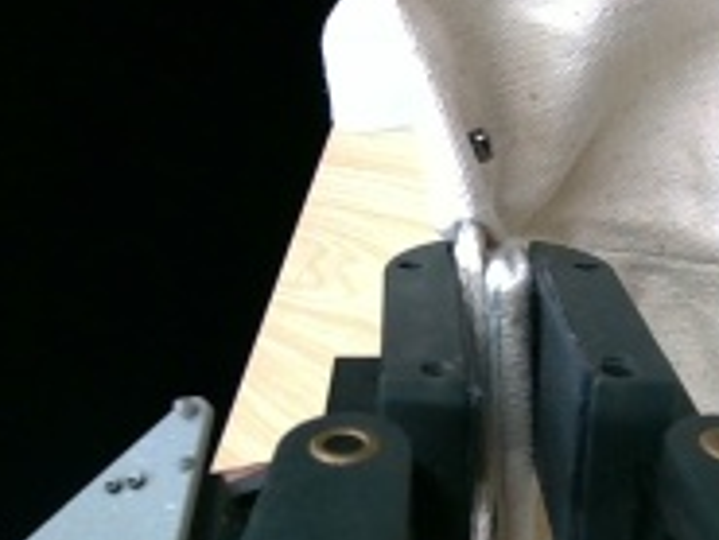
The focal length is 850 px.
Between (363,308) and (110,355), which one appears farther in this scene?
(110,355)

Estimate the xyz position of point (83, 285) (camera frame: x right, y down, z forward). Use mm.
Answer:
(-339, 19, 1072)

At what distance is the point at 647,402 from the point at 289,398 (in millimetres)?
482

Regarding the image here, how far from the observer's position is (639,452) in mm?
75

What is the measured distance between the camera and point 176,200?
3.594ft

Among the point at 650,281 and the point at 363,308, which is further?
the point at 363,308

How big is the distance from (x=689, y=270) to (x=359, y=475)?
0.114 metres

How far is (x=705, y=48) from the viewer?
14.5 cm

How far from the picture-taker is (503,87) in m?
0.142

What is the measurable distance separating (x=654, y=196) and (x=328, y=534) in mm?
119

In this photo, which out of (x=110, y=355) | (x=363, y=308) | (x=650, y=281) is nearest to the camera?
(x=650, y=281)

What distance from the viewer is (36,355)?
1069mm

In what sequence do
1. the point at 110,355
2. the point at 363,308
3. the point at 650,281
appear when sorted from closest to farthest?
the point at 650,281, the point at 363,308, the point at 110,355

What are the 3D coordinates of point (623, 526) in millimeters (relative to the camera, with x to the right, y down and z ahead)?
(24, 24, 76)

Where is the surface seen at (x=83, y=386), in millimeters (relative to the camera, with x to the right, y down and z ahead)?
(-348, 148, 1103)

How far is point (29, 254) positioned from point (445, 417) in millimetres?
1043

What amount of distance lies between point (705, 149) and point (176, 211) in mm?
991

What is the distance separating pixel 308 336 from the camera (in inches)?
21.58

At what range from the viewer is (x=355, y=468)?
6.8 centimetres

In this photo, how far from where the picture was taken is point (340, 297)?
53.3cm

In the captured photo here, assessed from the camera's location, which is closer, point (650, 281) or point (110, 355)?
point (650, 281)

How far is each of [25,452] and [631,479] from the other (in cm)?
112.7

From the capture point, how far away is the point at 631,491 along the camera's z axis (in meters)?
0.076
